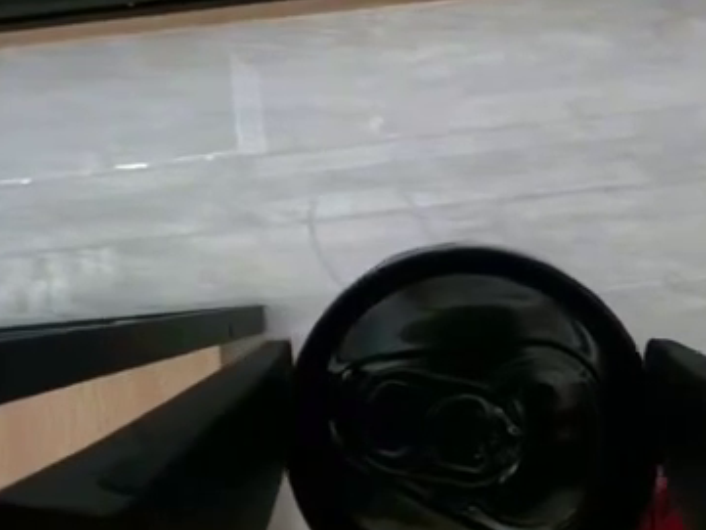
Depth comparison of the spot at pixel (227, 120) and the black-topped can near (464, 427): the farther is the spot at pixel (227, 120).
